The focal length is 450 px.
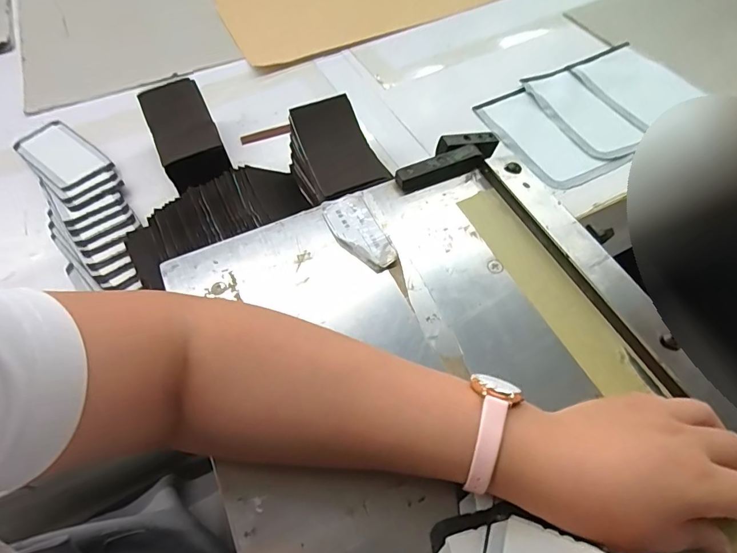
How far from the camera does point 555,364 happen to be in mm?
311

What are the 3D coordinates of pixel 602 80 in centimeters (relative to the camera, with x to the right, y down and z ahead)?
(35.3, -29.6, 67.5)

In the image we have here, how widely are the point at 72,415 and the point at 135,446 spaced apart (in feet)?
0.165

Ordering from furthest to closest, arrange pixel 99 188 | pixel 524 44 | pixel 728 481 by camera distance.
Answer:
pixel 524 44, pixel 99 188, pixel 728 481

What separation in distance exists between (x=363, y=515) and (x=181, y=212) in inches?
14.85

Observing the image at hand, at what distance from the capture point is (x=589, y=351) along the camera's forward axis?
0.313 meters

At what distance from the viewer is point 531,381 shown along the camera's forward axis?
0.307 meters

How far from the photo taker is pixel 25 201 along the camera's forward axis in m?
0.574

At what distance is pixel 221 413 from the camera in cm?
22.9

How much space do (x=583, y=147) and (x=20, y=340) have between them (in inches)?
24.34

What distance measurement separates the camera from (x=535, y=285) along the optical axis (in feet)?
1.124

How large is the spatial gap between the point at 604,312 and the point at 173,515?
15.11 inches

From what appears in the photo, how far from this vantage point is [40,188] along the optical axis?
0.582 m

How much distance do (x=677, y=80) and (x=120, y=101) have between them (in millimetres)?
843

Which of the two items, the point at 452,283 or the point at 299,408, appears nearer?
the point at 299,408

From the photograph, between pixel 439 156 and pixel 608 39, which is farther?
pixel 608 39

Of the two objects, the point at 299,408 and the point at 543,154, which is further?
the point at 543,154

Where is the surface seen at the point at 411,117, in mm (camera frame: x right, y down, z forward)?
(77, -288, 809)

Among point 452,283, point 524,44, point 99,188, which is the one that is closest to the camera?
point 452,283

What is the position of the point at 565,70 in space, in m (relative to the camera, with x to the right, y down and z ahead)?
(0.298, -0.311, 0.674)

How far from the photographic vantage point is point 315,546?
9.96 inches

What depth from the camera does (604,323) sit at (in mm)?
323

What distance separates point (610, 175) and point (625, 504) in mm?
445
